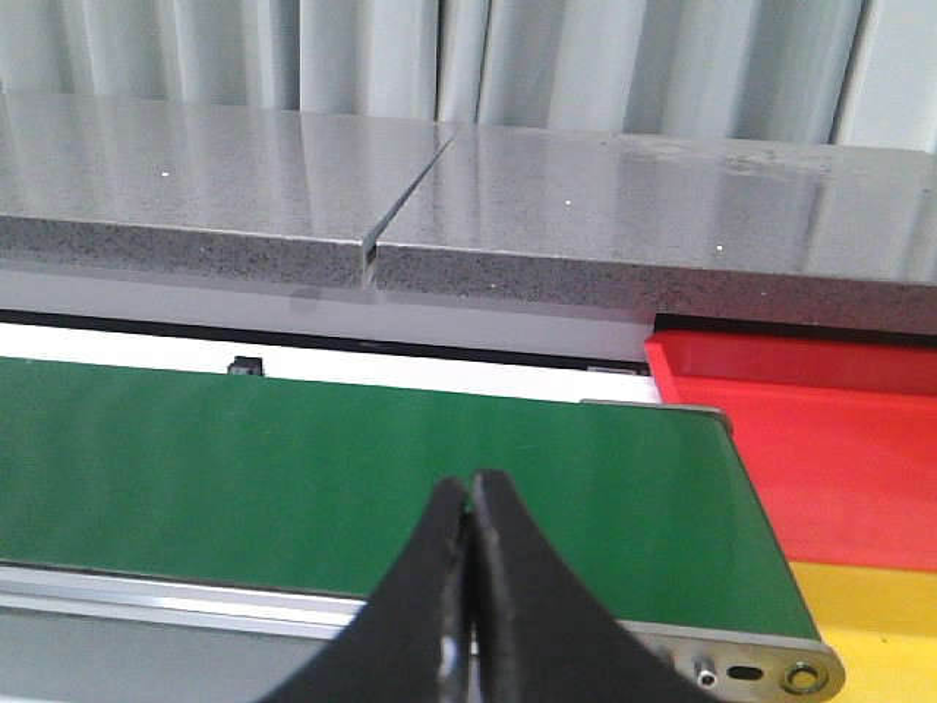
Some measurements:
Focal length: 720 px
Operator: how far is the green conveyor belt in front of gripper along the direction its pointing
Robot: 17.4 cm
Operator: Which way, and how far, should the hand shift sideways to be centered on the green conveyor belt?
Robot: left by 12.1 cm
